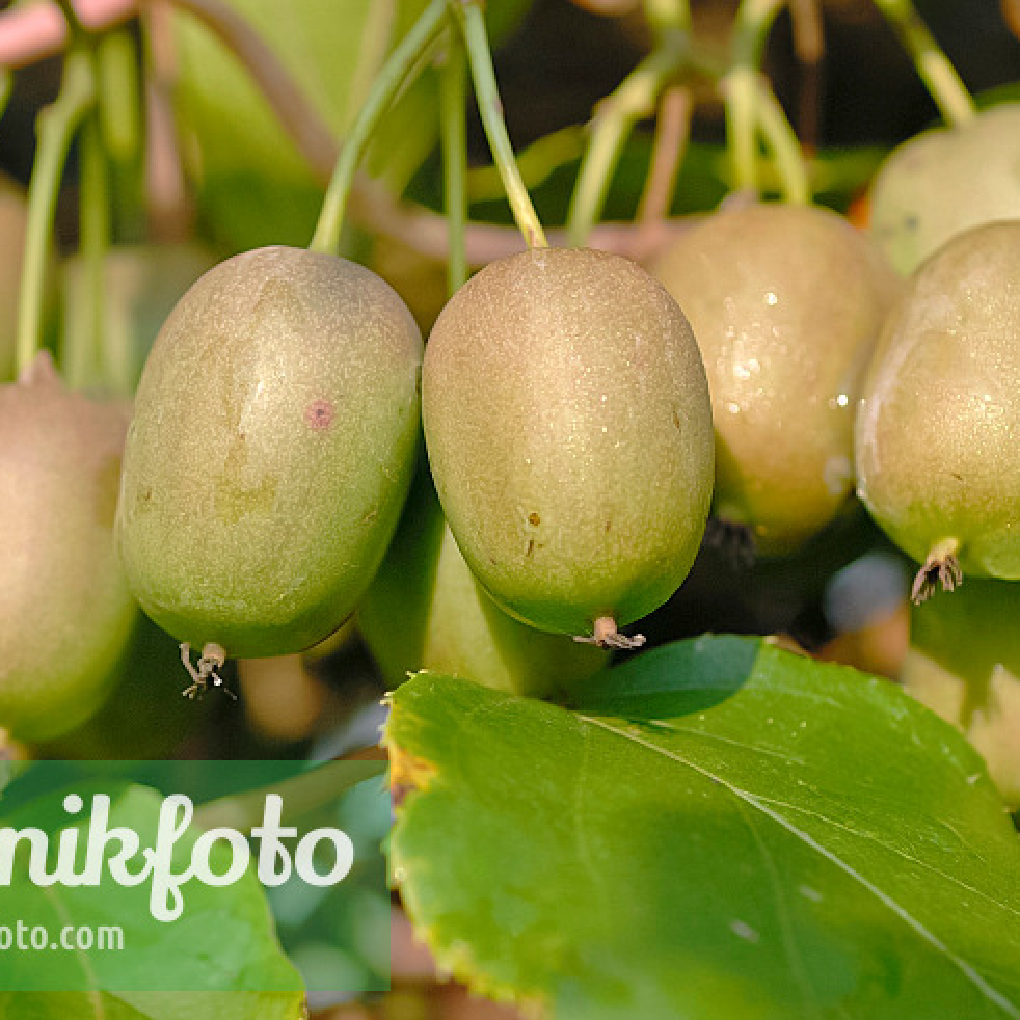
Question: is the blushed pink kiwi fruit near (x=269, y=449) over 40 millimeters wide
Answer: no

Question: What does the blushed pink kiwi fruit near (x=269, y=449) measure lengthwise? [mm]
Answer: 26 millimeters

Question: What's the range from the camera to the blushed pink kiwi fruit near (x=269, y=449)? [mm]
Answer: 151 millimeters

